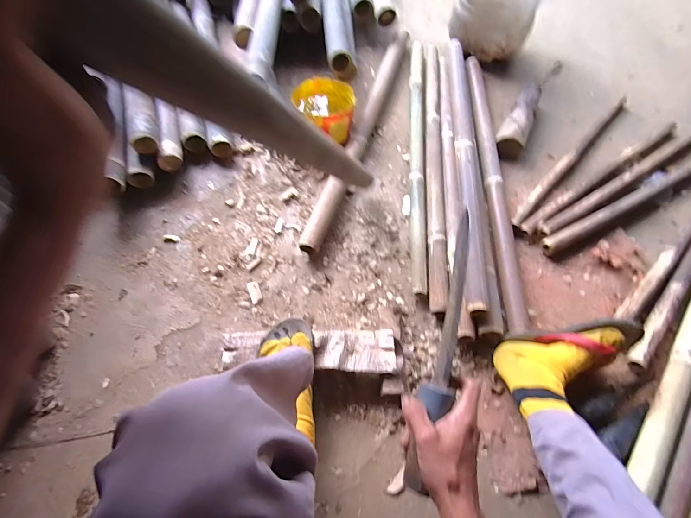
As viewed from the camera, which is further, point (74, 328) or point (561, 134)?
point (561, 134)

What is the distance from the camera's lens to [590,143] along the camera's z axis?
37.57 inches

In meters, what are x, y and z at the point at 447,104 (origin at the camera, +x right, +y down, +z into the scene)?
(0.260, -0.394, 0.937)

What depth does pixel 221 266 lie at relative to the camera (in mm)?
755

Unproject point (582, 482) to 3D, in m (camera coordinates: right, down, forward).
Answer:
(0.284, 0.268, 0.439)

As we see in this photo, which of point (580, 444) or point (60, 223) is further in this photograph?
point (580, 444)

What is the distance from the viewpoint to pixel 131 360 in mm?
666

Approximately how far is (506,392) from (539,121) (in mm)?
753

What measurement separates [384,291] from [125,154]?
616mm

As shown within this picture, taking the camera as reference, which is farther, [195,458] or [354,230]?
[354,230]

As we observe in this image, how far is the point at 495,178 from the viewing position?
0.836 m

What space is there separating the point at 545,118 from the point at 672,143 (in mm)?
323

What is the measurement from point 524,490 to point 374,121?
0.844 meters

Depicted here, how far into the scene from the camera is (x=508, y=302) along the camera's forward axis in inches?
27.67

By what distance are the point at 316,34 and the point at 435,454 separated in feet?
3.397

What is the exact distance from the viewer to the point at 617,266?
30.19 inches

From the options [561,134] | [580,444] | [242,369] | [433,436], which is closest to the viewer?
[242,369]

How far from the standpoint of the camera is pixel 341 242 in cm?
79.3

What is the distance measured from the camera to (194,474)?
0.178 metres

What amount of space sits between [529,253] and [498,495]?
1.545 ft

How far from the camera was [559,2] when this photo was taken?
127.8cm

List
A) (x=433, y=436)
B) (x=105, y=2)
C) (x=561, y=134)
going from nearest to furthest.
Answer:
1. (x=105, y=2)
2. (x=433, y=436)
3. (x=561, y=134)

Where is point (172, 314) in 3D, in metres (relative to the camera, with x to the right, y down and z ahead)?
(-0.332, 0.107, 0.704)
